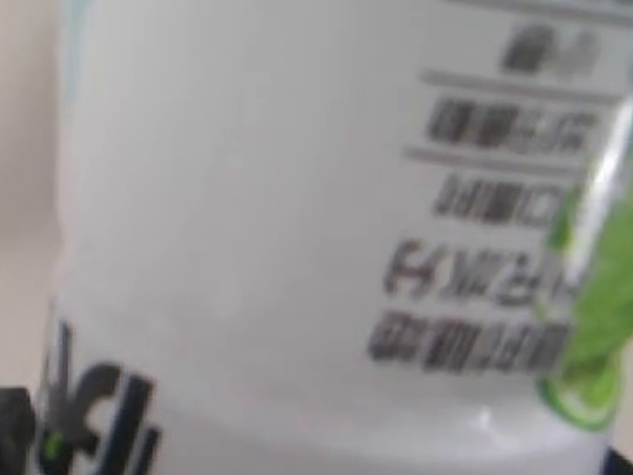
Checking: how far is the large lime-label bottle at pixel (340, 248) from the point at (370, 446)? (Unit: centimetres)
Around 1.5 cm, point to point.
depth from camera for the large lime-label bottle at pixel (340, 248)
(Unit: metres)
About 0.059 m.
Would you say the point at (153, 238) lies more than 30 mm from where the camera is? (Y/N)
Y
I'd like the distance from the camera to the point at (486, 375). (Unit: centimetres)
It's roughly 6.4 cm from the lens.
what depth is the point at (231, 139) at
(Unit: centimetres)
5.9 cm from the camera.
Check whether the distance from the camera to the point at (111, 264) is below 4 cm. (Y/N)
N
